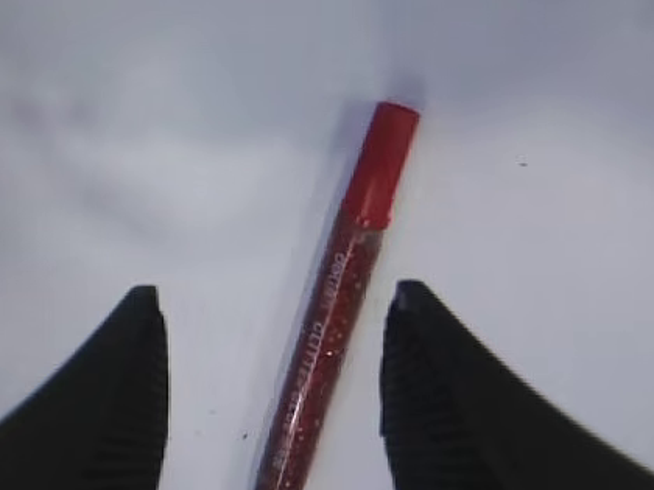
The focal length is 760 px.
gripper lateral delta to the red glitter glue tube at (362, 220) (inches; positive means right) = +1
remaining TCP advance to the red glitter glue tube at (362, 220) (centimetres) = 7
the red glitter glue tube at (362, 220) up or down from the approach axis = down
